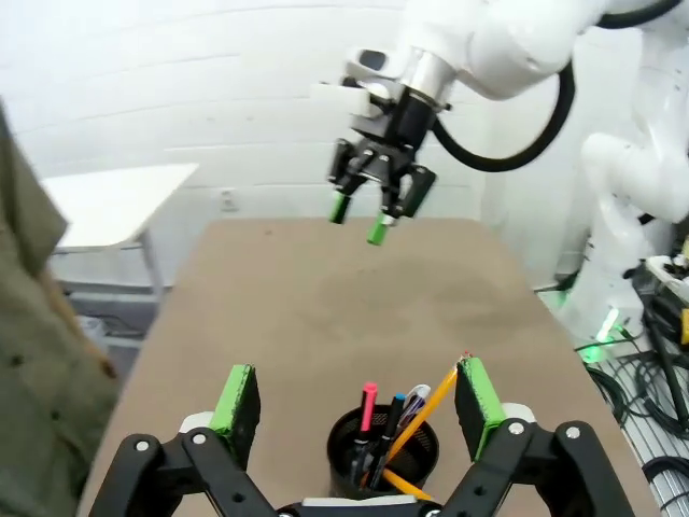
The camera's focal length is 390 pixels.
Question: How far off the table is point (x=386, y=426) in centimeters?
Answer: 9.5

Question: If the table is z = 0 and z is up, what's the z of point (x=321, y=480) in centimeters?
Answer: 0.0

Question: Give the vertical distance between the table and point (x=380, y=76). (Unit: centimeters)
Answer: 31.1

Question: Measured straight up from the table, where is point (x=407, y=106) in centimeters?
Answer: 28.1

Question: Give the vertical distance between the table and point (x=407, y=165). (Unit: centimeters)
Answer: 21.5

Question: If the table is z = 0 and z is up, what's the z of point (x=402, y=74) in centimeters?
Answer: 31.6

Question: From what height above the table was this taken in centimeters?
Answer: 34.0

